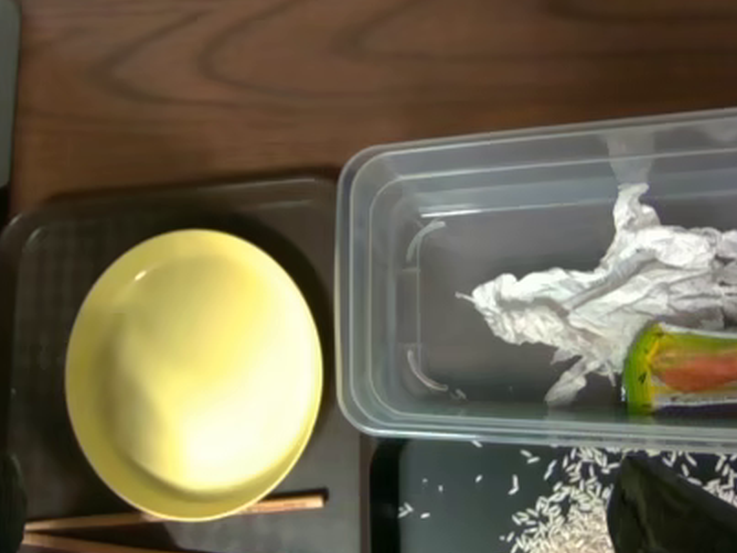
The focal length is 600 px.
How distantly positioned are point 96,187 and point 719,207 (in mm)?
404

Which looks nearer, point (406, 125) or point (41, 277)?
point (406, 125)

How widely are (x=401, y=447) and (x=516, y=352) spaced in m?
0.088

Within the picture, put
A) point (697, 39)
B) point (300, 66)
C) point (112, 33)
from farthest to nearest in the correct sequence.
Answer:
point (112, 33) → point (300, 66) → point (697, 39)

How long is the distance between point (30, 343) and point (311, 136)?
0.262m

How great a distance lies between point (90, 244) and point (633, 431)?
14.54 inches

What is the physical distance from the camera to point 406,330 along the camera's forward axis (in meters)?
0.360

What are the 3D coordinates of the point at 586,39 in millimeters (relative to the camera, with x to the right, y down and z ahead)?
(129, -141, 370)

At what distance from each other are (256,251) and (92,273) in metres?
0.142

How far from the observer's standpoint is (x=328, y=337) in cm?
37.5

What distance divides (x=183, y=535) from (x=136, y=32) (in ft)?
1.213

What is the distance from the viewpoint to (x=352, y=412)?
26.4cm

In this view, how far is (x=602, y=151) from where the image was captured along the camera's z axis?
0.946ft

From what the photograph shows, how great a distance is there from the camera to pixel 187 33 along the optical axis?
0.433 meters

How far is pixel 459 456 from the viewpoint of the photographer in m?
0.349

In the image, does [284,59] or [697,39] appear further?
[284,59]

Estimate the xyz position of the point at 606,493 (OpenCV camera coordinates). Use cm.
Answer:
(12.7, 11.7, 33.0)

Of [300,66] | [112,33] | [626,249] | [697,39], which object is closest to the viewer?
[626,249]

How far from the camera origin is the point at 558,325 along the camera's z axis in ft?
1.059

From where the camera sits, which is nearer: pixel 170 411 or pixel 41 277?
pixel 170 411

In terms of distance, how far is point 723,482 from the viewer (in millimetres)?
318

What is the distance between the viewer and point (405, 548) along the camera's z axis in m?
0.349

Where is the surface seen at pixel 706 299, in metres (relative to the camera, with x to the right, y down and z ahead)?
(0.167, 0.012, 0.311)
